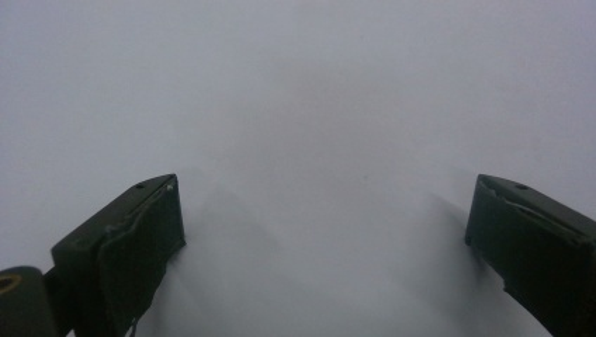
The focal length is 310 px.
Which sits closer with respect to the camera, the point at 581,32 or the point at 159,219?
the point at 159,219

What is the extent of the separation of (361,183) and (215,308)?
0.06 meters

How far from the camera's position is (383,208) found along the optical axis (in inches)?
4.12

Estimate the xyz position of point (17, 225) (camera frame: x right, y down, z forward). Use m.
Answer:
(-0.095, 0.019, 0.102)

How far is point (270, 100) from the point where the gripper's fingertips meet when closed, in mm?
42

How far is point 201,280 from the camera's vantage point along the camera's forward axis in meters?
0.10

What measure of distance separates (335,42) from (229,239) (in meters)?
0.10

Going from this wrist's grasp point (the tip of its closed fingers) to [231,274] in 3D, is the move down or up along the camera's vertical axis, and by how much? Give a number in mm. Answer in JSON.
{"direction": "down", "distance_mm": 27}

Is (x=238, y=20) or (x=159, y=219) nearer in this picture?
(x=159, y=219)

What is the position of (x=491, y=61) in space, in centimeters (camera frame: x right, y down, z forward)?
(8.7, -4.8, 13.6)

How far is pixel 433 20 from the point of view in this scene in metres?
0.15

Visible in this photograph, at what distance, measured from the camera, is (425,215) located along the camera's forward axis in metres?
0.10

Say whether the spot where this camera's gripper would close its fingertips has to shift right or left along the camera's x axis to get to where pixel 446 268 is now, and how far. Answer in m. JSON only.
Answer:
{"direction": "right", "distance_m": 0.038}

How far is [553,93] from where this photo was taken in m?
0.13

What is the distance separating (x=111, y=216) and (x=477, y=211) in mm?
88

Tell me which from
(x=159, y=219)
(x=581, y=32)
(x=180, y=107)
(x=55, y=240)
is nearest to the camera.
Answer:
(x=159, y=219)

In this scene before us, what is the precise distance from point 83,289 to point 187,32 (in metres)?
0.12

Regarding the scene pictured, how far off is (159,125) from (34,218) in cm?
5.2

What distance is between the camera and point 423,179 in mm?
109

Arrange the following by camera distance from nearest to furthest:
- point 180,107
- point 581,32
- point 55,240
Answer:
point 55,240, point 180,107, point 581,32

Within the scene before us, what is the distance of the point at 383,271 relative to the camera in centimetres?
9.6

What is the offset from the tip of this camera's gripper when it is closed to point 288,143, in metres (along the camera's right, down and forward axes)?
(-0.012, -0.016, 0.004)

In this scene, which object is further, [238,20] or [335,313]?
[238,20]

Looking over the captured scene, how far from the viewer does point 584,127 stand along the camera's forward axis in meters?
0.12

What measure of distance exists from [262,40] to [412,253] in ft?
0.36

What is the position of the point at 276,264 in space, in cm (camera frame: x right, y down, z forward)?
(-0.7, 3.1, 9.7)

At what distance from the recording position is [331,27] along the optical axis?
14.5cm
